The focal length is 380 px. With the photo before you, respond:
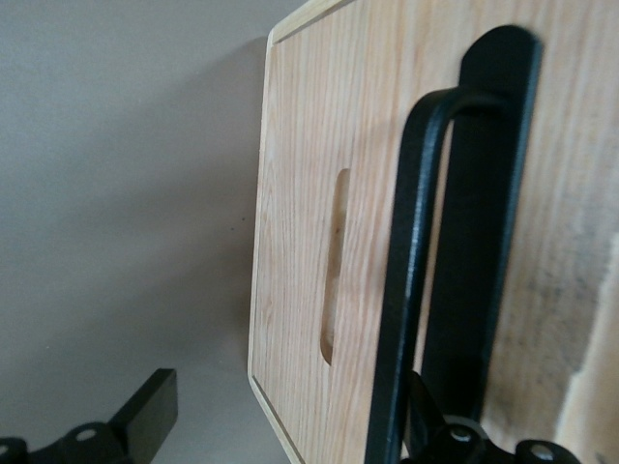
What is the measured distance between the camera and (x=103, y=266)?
1.023 feet

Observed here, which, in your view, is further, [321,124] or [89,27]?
[89,27]

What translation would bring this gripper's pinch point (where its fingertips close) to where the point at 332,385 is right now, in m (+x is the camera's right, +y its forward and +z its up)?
(0.025, 0.078, -0.043)

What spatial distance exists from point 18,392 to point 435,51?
0.39 metres

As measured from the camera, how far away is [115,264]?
0.32 meters

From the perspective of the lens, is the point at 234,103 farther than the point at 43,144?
Yes

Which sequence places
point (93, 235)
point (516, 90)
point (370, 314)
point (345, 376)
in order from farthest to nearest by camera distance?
point (93, 235), point (345, 376), point (370, 314), point (516, 90)

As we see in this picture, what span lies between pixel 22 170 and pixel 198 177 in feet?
0.41

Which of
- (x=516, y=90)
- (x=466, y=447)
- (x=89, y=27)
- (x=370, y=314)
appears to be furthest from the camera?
(x=89, y=27)

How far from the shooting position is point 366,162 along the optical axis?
0.19m

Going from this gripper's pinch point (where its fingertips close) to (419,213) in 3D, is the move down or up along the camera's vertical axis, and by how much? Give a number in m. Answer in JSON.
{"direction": "up", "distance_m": 0.060}

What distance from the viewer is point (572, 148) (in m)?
0.11

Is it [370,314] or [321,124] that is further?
[321,124]

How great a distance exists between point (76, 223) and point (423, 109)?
0.939 ft

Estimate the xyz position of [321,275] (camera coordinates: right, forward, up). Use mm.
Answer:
(6, 247, -25)

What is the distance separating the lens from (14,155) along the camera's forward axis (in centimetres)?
26.6

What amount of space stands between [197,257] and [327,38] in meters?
0.22

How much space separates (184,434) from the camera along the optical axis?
0.39 meters

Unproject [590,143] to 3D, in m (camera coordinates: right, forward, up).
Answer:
(0.078, 0.104, 0.026)

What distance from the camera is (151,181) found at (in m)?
0.31

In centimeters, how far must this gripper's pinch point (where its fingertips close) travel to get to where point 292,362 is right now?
14.3

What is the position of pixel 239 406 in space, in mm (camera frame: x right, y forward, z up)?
(-80, 411, -186)

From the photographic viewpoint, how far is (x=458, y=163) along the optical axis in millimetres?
139

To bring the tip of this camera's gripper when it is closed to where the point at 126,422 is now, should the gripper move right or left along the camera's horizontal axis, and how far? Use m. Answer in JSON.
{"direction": "left", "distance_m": 0.043}

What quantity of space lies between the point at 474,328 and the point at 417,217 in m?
0.05

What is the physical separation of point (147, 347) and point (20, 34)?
0.854 ft

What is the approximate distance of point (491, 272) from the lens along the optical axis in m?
0.13
